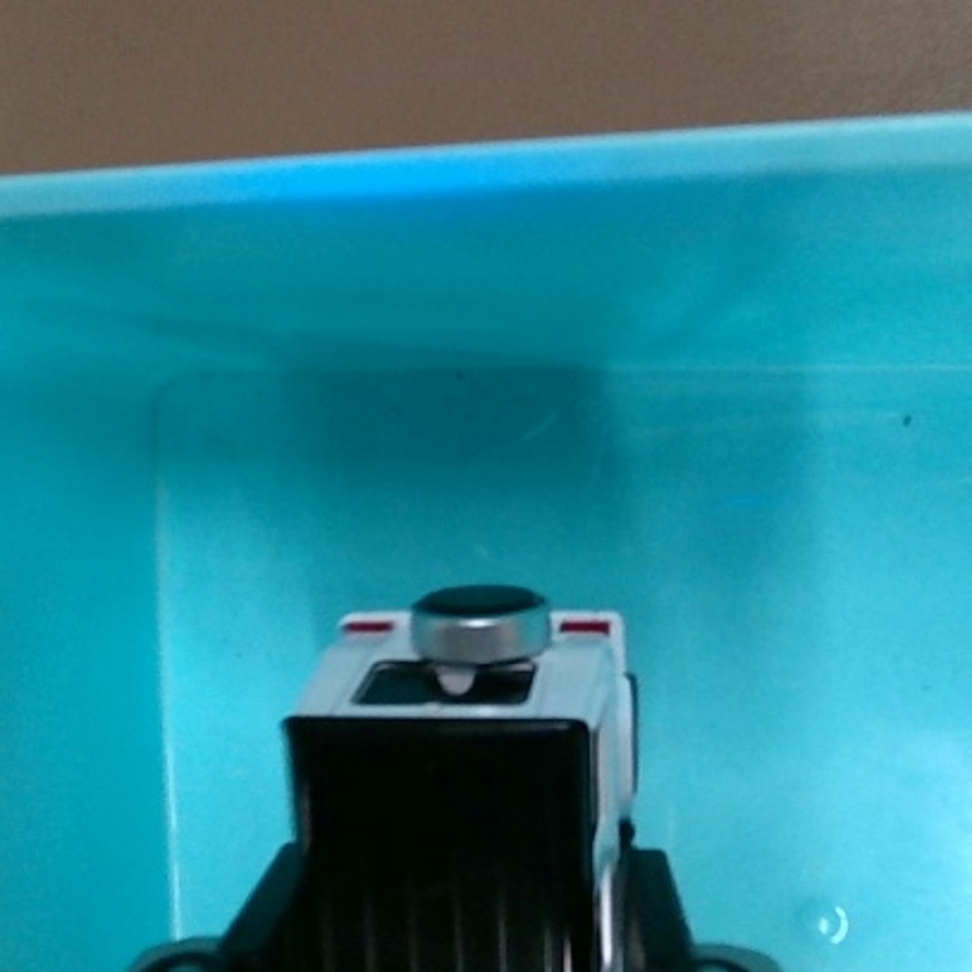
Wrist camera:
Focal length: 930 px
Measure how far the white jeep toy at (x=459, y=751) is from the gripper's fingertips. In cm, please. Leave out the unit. 5.5
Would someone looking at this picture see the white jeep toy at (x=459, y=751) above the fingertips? yes
